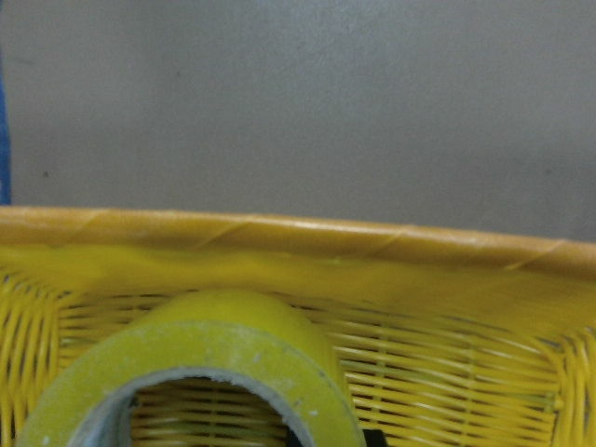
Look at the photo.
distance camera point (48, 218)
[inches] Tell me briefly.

Point (48, 218) appears at a camera distance of 5.0in.

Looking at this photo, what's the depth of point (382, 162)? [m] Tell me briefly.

Point (382, 162) lies at roughly 0.194m from the camera.

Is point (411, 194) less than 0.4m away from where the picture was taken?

yes

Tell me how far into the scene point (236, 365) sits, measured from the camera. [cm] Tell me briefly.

The camera sees point (236, 365) at a depth of 11.1cm.

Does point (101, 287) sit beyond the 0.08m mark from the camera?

yes

